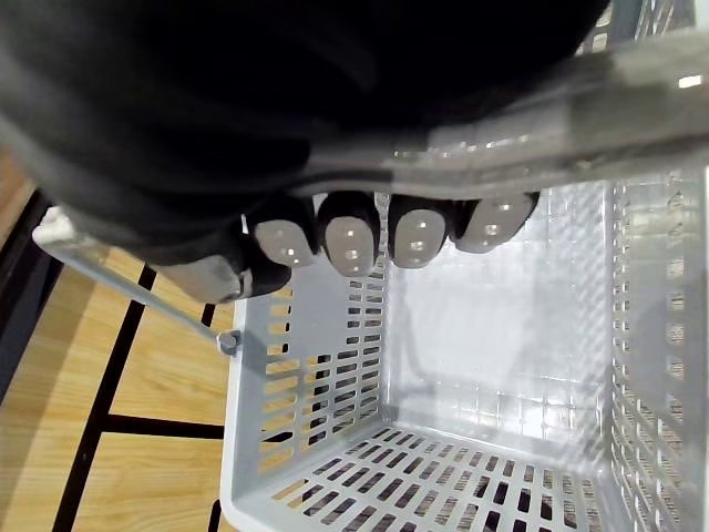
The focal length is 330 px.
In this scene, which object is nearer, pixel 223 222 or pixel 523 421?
pixel 223 222

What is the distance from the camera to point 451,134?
0.178 ft

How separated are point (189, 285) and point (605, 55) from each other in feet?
0.311

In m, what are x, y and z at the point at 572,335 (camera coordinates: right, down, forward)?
(0.194, 0.048, 0.286)

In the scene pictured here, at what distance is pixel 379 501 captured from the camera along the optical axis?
0.233 metres

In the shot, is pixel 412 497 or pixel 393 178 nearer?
pixel 393 178

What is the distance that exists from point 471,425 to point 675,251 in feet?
0.772

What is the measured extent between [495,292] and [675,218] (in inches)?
7.21

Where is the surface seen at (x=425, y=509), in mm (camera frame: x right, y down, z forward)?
(54, 154, 224)

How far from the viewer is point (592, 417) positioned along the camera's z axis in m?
0.272

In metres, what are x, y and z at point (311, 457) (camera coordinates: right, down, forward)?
(-0.028, 0.146, 0.274)

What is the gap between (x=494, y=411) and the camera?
1.022ft

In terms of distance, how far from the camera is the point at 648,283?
0.172m

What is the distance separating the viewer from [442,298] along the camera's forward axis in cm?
34.3

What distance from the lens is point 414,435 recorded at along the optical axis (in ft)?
1.075

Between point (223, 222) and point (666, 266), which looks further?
point (666, 266)

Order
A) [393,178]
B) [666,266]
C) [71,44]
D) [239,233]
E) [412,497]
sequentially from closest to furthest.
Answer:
[71,44] → [393,178] → [239,233] → [666,266] → [412,497]

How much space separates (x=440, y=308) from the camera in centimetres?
34.4

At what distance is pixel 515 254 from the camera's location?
31.3 cm

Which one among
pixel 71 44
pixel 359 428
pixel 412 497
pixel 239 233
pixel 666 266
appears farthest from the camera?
pixel 359 428

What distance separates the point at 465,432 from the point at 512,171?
327mm

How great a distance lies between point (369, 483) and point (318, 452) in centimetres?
5.0

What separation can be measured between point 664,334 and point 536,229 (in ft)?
0.559
